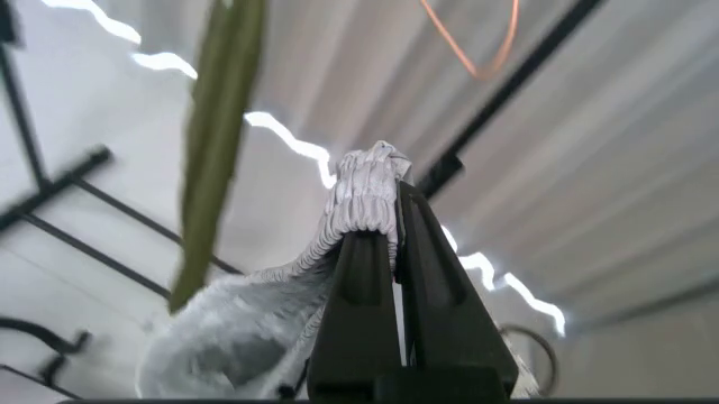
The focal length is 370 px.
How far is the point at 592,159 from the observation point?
102.4 centimetres

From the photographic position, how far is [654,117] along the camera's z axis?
0.90 meters

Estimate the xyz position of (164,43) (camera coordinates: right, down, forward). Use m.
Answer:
(-0.704, -0.582, 1.334)

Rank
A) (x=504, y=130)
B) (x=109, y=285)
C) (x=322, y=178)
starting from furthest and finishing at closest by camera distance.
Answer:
(x=322, y=178) → (x=504, y=130) → (x=109, y=285)

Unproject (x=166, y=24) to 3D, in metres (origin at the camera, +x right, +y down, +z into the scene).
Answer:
(-0.673, -0.630, 1.289)

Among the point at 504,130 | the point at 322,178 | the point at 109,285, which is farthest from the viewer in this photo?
the point at 322,178

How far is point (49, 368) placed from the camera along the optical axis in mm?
583

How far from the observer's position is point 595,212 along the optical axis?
1.12m

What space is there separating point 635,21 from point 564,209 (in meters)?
0.55

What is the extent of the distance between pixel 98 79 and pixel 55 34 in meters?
0.24

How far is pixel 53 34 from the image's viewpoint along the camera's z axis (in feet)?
4.04

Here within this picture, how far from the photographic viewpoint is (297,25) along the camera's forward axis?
1124mm

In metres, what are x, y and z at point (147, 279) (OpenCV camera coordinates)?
(-0.529, 0.203, 0.919)

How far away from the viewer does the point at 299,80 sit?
1.24 meters

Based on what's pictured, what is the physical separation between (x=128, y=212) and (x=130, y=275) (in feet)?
0.62

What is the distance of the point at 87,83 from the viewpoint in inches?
46.39

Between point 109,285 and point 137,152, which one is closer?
point 109,285

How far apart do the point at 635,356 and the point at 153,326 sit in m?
1.38

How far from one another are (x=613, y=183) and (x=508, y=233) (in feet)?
1.23

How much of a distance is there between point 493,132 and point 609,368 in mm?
838

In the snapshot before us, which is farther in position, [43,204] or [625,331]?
[625,331]

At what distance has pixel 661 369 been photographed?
1014 millimetres
